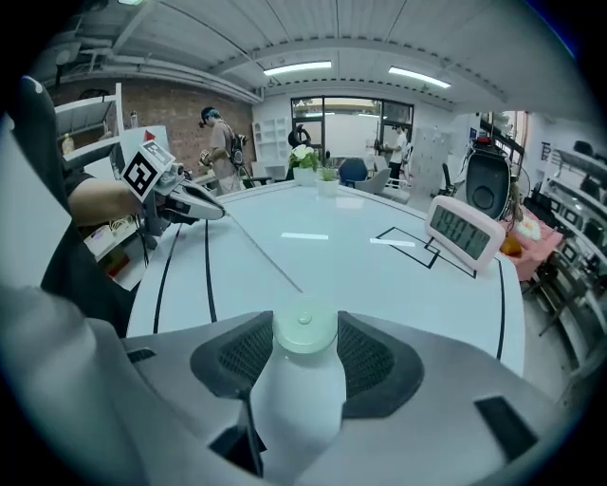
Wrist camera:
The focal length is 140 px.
Input: Is the pale round tape measure located at 304,351 more remote from the camera than the point at 314,260? (yes/no)
Output: No
Input: 10 inches — is the point at 393,263 closer than that to the camera? (yes/no)
Output: Yes
Input: Of the point at 353,152 and the point at 220,154, which lies nearer to the camera?
Output: The point at 220,154
Input: Which of the point at 247,119 and the point at 313,372 is at the front, depth-wise?
Output: The point at 313,372
Input: Find out if the point at 249,121 is farther than 200 inches from the camera
(yes/no)
Output: No
